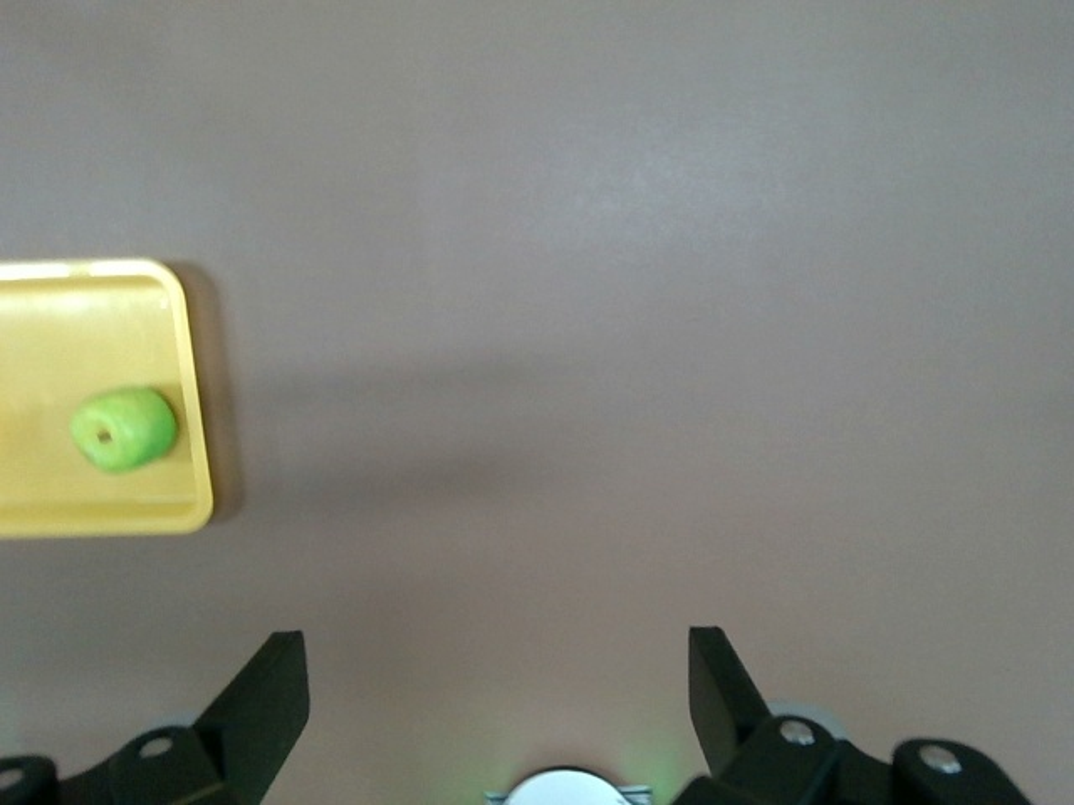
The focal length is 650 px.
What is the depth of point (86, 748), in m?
0.72
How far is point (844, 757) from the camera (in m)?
0.10
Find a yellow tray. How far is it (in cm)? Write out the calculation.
Position in the image: (91, 327)
Edges: (106, 260), (106, 534)
Size in the image = 534 - 260 = 274 px
Physical size ≈ 26.3 cm
Depth = focal length · physical size / size in the image = 650 · 26.3 / 274 = 62.4 cm
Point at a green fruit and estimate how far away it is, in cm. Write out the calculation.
Position in the image: (125, 428)
Edges: (106, 392), (142, 464)
Size in the image = √((142 - 106)² + (464 - 392)²) = 80 px
Physical size ≈ 7.2 cm
Depth = focal length · physical size / size in the image = 650 · 7.2 / 80 = 58.5 cm
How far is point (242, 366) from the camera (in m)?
0.63
